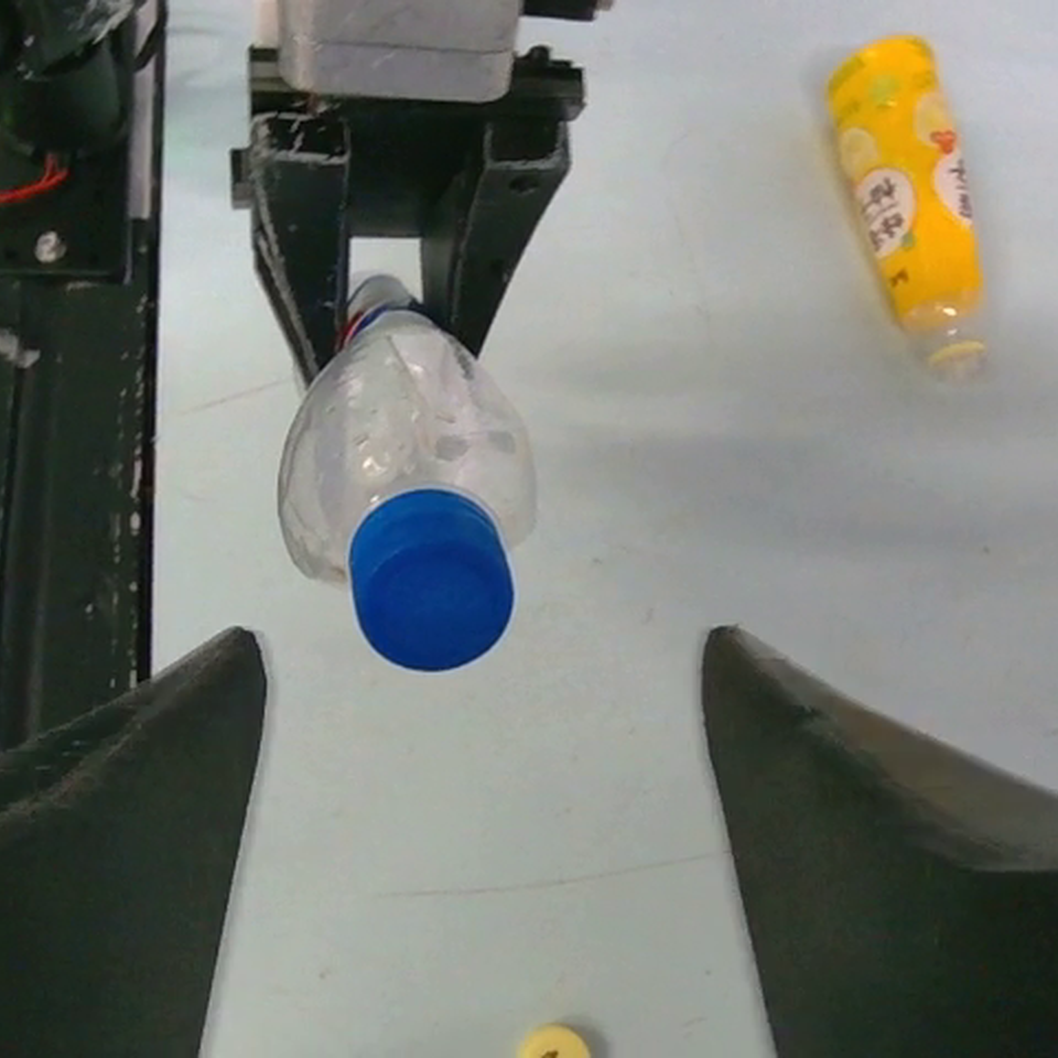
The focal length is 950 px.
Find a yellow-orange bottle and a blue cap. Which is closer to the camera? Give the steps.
Yellow-orange bottle: pixel (893, 126), depth: about 56.2 cm
Blue cap: pixel (426, 560), depth: about 16.8 cm
Compare the depths: 16.8 < 56.2
Answer: blue cap
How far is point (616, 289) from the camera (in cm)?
55.4
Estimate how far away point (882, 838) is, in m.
0.079
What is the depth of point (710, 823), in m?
0.451
